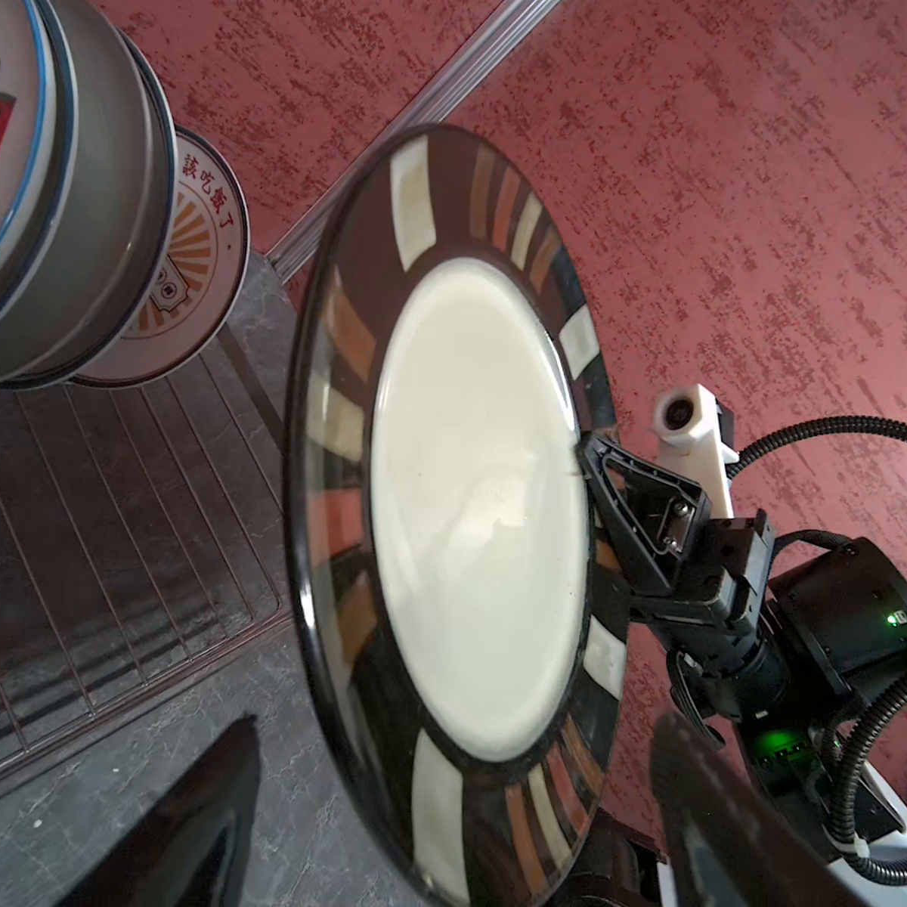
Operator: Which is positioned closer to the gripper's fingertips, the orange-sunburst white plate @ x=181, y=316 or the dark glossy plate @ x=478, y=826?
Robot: The dark glossy plate.
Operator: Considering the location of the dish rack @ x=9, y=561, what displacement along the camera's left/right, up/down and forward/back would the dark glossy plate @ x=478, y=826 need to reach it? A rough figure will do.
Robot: Left: 26cm, up: 3cm, forward: 16cm.
